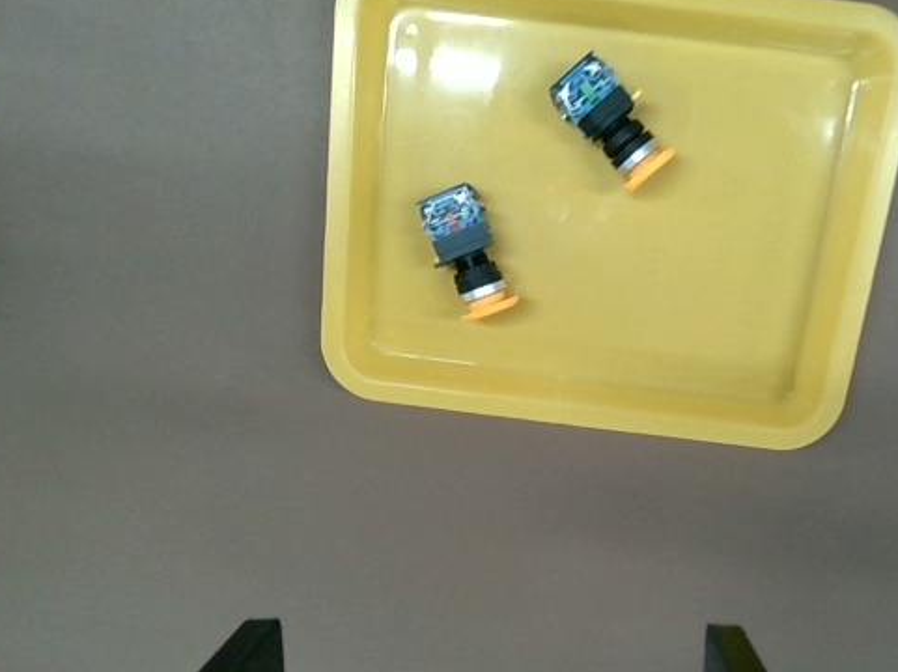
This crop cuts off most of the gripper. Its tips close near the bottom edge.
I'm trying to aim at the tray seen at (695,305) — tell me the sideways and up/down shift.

right by 109 mm, up by 71 mm

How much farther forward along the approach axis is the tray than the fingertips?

about 315 mm

